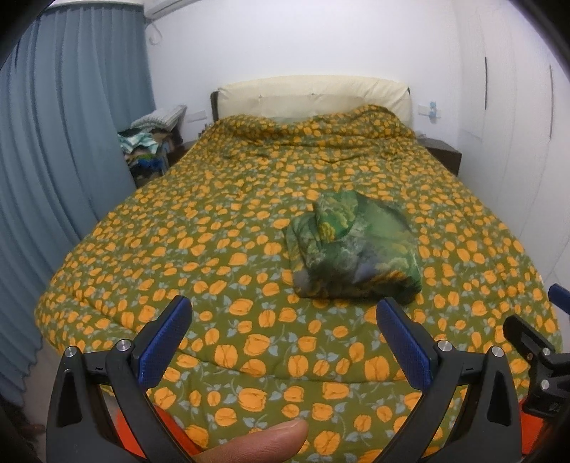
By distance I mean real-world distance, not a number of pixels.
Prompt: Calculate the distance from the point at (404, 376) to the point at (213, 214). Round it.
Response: It's about 74 centimetres.

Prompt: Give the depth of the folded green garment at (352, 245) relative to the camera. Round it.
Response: That's 41 centimetres.

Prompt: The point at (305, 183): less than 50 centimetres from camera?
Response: No

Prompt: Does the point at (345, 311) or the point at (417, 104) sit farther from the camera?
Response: Farther: the point at (417, 104)

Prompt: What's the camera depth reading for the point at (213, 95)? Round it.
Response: Estimated at 162 centimetres.

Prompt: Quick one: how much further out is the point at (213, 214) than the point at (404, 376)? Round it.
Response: by 46 centimetres

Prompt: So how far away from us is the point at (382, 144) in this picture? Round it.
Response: The camera is 126 centimetres from the point at (382, 144).

